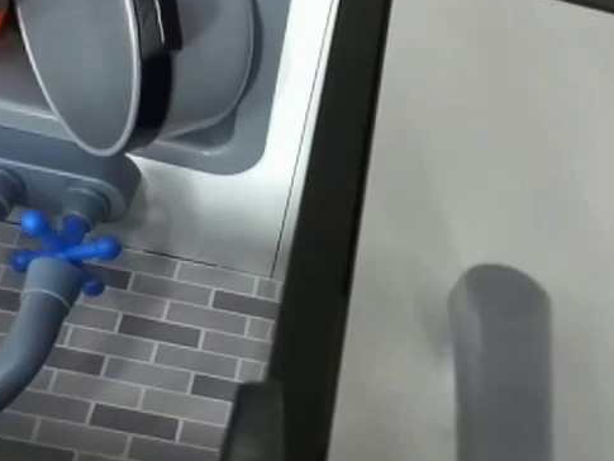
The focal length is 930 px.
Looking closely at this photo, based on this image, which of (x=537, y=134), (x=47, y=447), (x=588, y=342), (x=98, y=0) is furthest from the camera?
(x=47, y=447)

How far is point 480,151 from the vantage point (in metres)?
0.232

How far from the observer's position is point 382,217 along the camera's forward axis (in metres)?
0.213

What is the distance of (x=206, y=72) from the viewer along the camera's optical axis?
0.395 meters

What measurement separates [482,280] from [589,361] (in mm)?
40

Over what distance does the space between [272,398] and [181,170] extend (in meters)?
0.348

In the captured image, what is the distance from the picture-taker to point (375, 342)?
0.191 metres

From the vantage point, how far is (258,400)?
0.144 meters

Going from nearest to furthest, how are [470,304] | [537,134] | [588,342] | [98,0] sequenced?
1. [470,304]
2. [588,342]
3. [537,134]
4. [98,0]

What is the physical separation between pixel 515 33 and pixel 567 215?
0.066 metres

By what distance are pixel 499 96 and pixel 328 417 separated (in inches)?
4.33

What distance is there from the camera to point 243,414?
0.458 ft

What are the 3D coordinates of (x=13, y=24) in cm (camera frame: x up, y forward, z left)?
(9.9, 47.3, 14.2)

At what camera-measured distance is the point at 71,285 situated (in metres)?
0.386

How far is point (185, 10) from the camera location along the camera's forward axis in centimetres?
37.6

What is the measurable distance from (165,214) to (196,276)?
0.140 feet

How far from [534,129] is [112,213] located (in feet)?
0.950

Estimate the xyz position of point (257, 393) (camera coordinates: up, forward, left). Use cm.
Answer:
(-2.6, 14.6, 0.8)

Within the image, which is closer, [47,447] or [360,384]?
[360,384]

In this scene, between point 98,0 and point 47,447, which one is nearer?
point 98,0

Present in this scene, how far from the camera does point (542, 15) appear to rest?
271 millimetres

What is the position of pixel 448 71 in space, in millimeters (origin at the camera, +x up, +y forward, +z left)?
(42, 249, -38)
